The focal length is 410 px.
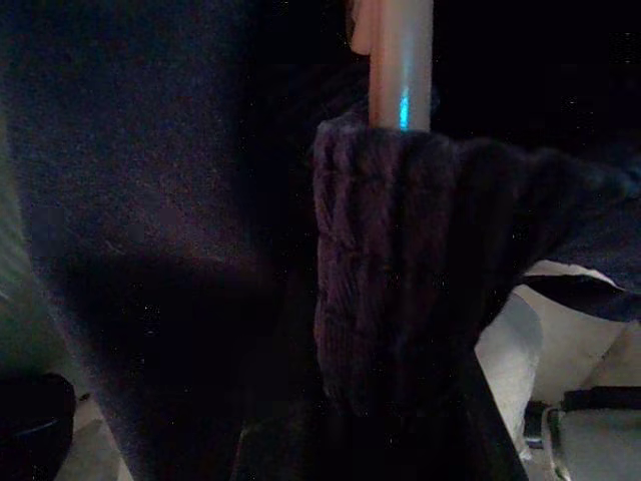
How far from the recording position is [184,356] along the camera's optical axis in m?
0.089

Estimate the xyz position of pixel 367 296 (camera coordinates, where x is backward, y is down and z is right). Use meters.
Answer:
(-0.055, 0.008, 0.006)

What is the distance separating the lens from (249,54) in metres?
0.069

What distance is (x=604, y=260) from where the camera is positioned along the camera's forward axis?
0.074m

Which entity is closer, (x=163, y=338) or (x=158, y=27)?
(x=158, y=27)

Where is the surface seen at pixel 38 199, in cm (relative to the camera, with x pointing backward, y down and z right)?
(-7.1, -0.7, -5.1)

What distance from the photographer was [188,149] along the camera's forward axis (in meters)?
0.071

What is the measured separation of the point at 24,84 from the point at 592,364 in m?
0.757

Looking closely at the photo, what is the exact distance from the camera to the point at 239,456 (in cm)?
5.3

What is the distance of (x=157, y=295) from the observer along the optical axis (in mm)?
84

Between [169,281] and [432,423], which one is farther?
[169,281]

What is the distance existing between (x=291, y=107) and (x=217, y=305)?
44 millimetres

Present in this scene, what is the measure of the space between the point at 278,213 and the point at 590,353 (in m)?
0.713

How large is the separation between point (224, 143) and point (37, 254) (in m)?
0.041

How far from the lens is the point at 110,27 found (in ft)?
0.203

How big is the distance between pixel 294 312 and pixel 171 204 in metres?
0.031

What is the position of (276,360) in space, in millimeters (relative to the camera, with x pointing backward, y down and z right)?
(-65, 20, -8)

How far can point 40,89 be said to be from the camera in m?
0.064

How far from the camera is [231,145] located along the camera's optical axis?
73 mm

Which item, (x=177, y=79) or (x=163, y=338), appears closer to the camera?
(x=177, y=79)
